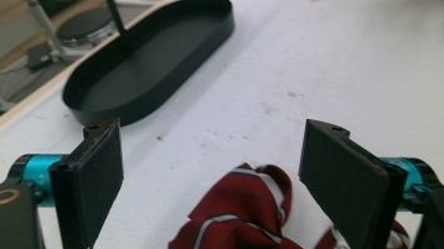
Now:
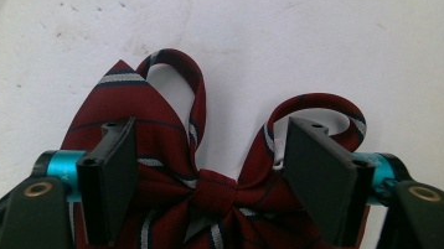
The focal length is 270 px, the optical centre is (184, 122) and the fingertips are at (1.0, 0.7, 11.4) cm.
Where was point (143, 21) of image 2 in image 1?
[256, 148]
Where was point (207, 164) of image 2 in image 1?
[290, 237]
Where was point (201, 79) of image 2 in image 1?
[290, 186]
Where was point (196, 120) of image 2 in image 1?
[285, 208]
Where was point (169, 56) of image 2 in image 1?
[271, 170]
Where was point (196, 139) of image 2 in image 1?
[284, 218]
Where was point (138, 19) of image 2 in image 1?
[253, 146]
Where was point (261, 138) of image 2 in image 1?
[328, 232]
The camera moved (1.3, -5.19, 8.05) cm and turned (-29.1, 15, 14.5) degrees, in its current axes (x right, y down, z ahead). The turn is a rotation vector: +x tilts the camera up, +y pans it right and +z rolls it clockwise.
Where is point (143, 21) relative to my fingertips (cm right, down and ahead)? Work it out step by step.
Same point in image 1: (256, 148)
Lens distortion: small
With the camera's turn undone = (256, 148) rotated by (29.1, -15, -14.5) degrees = (172, -5)
Parallax in x = 172 - 143 = 29 px
Pixels from centre = 172 - 184 = -12 px
Depth = (focal length · move right - pixels from centre · move ahead) / parallax = (270 · 1.3 - (-12) · 8.05) / 29 = (351 - (-96.6)) / 29 = 447.6 / 29 = 15.4 cm
Right of the camera = (x - centre x) · depth / focal length = (143 - 184) · 15.4 / 270 = -2.3 cm
Down from the camera = (y - centre y) · depth / focal length = (21 - 122) · 15.4 / 270 = -5.8 cm
Offset = (right, down, depth) - fingertips = (-2.3, -5.8, 15.4) - (1.0, 0.7, 11.4) = (-3.3, -6.5, 4.0) cm
Would closing now pinch that exact spot? no
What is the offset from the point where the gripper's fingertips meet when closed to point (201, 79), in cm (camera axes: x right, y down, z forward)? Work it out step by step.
Same point in image 1: (290, 186)
Lens distortion: small
With the camera's turn undone = (290, 186) rotated by (29.1, -15, -14.5) degrees = (210, 28)
Parallax in y = 28 - 79 = -51 px
Pixels from centre = 28 - 122 = -94 px
Depth = (focal length · move down - pixels from centre · move ahead) / parallax = (270 · (-5.19) - (-94) · 8.05) / (-51) = (-1401.3 - (-756.7)) / (-51) = -644.6 / (-51) = 12.6 cm
Right of the camera = (x - centre x) · depth / focal length = (201 - 184) · 12.6 / 270 = 0.8 cm
Down from the camera = (y - centre y) · depth / focal length = (79 - 122) · 12.6 / 270 = -2.0 cm
Offset = (right, down, depth) - fingertips = (0.8, -2.0, 12.6) - (1.0, 0.7, 11.4) = (-0.2, -2.7, 1.2) cm
Would closing now pinch that exact spot? no
